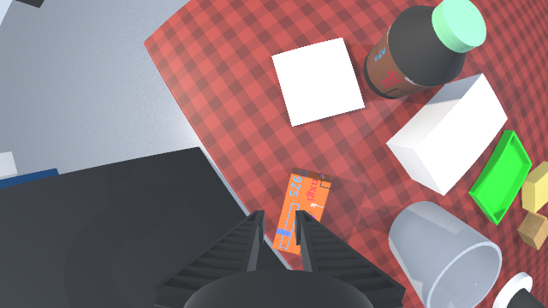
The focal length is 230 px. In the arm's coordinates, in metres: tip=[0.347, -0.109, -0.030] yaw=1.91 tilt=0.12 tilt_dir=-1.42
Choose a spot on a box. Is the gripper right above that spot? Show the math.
Box: at (301, 198)
Spot straight below the gripper: (285, 203)
Offset right in the picture: about 0.014 m
Offset up in the picture: about 0.006 m
Picture right, in the arm's axes = (cos(yaw), sin(yaw)) = (cos(1.91), sin(1.91)) = (-0.333, 0.943)
Picture up, in the arm's axes = (-sin(yaw), cos(yaw)) = (-0.943, -0.333)
Move = offset right * picture right + offset up * picture up = 0.014 * (-0.333, 0.943) + 0.006 * (-0.943, -0.333) = (-0.010, 0.011) m
New position = tip + move = (0.347, -0.109) + (-0.010, 0.011) = (0.337, -0.098) m
Length of the move = sqrt((-0.010)^2 + 0.011^2) = 0.015 m
Lined up (within 0.02 m)? 0.015 < 0.02, so yes
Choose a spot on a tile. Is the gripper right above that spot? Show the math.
Tile: at (318, 81)
Spot straight below the gripper: (285, 203)
Offset right in the picture: about 0.028 m
Offset up in the picture: about 0.110 m
Picture right, in the arm's axes = (cos(yaw), sin(yaw)) = (cos(1.91), sin(1.91)) = (-0.333, 0.943)
Picture up, in the arm's axes = (-sin(yaw), cos(yaw)) = (-0.943, -0.333)
Move = offset right * picture right + offset up * picture up = 0.028 * (-0.333, 0.943) + 0.110 * (-0.943, -0.333) = (-0.113, -0.010) m
New position = tip + move = (0.347, -0.109) + (-0.113, -0.010) = (0.234, -0.119) m
Length of the move = sqrt((-0.113)^2 + (-0.010)^2) = 0.113 m
Lined up (within 0.02 m)? 0.113 >= 0.02, so no
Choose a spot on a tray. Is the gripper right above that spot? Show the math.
Tray: at (502, 177)
Spot straight below the gripper: (285, 203)
Offset right in the picture: about 0.273 m
Offset up in the picture: about 0.015 m
Picture right, in the arm's axes = (cos(yaw), sin(yaw)) = (cos(1.91), sin(1.91)) = (-0.333, 0.943)
Picture up, in the arm's axes = (-sin(yaw), cos(yaw)) = (-0.943, -0.333)
Move = offset right * picture right + offset up * picture up = 0.273 * (-0.333, 0.943) + 0.015 * (-0.943, -0.333) = (-0.105, 0.252) m
New position = tip + move = (0.347, -0.109) + (-0.105, 0.252) = (0.242, 0.143) m
Length of the move = sqrt((-0.105)^2 + 0.252^2) = 0.273 m
Lined up (within 0.02 m)? 0.273 >= 0.02, so no
